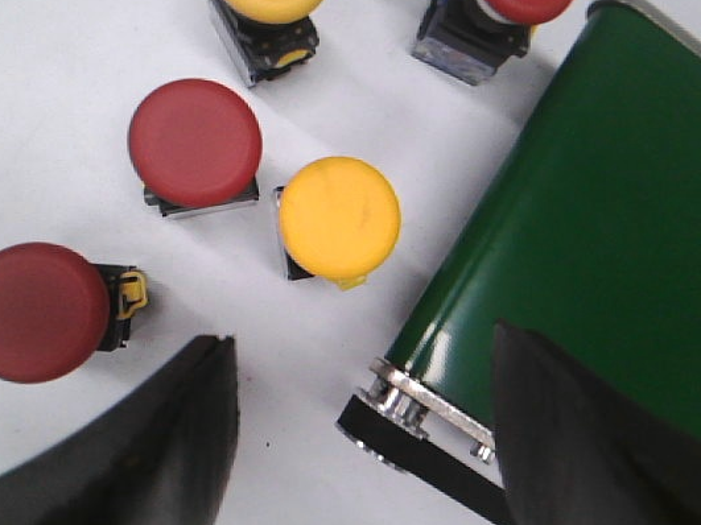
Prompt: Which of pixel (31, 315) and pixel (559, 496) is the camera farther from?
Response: Pixel (31, 315).

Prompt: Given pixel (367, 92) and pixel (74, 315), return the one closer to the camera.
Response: Pixel (74, 315).

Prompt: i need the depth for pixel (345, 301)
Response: ~27.2 cm.

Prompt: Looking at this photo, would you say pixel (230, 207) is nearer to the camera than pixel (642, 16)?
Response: Nope.

